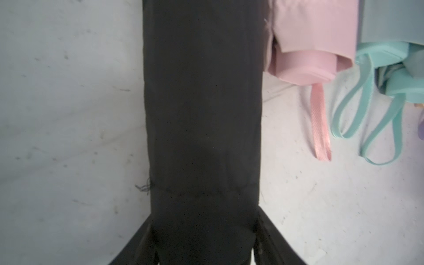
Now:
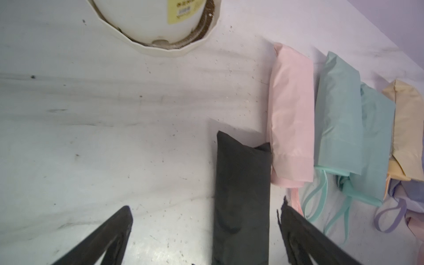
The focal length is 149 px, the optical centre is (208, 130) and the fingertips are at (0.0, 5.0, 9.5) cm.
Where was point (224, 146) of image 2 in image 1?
out of view
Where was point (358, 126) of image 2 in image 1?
out of view
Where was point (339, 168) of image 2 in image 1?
[399, 41]
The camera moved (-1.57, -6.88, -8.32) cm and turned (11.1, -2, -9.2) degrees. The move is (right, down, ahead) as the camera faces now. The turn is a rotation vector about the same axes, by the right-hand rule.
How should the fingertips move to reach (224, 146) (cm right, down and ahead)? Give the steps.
In image 1: out of view, so can't triangulate
Depth ≈ 17.0 cm
Right of the camera = (x − centre x) × depth ÷ focal length = (224 − 208) × 17.0 ÷ 149 = 1.8 cm
Down from the camera = (y − centre y) × depth ÷ focal length = (146 − 130) × 17.0 ÷ 149 = 1.8 cm
Offset = (right, down, depth) − fingertips = (1.8, 1.8, 17.0) − (0.0, 5.0, 9.5) = (1.8, -3.2, 7.5) cm
Would closing now pinch that exact spot? no
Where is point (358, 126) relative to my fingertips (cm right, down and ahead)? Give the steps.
In image 1: out of view, so can't triangulate
Depth ≈ 21.9 cm
Right of the camera = (x − centre x) × depth ÷ focal length = (358 − 208) × 21.9 ÷ 149 = 22.0 cm
Down from the camera = (y − centre y) × depth ÷ focal length = (126 − 130) × 21.9 ÷ 149 = -0.6 cm
Offset = (right, down, depth) − fingertips = (22.0, -0.6, 21.9) − (0.0, 5.0, 9.5) = (22.0, -5.6, 12.4) cm
Would closing now pinch that exact spot? no
